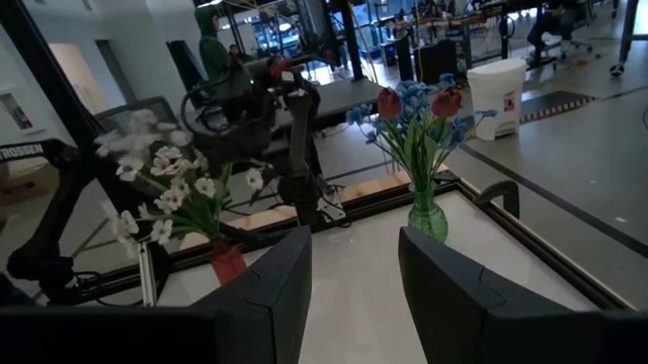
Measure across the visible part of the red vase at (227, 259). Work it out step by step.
True span ~ 5.4 cm
Edge pixels: (213, 266), (240, 253)
Span in pixels = sqrt((240 - 213)**2 + (266 - 253)**2) = 30 px
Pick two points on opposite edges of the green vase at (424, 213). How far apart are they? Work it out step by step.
True span ~ 6.3 cm
Edge pixels: (409, 213), (443, 213)
Span in pixels = 443 - 409 = 34 px
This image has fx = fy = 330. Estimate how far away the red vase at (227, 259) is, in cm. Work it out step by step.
Depth = focal length * true span / span in pixels = 330 * 5.4 / 30 = 59.4 cm
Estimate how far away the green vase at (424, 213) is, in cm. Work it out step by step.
Depth = focal length * true span / span in pixels = 330 * 6.3 / 34 = 61.1 cm
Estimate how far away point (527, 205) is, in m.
2.064
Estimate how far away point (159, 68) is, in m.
5.242
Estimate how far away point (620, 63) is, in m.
3.660
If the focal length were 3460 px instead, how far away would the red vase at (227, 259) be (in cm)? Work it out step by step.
Depth = focal length * true span / span in pixels = 3460 * 5.4 / 30 = 622.8 cm
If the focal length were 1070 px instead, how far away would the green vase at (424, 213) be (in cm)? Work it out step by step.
Depth = focal length * true span / span in pixels = 1070 * 6.3 / 34 = 198.3 cm
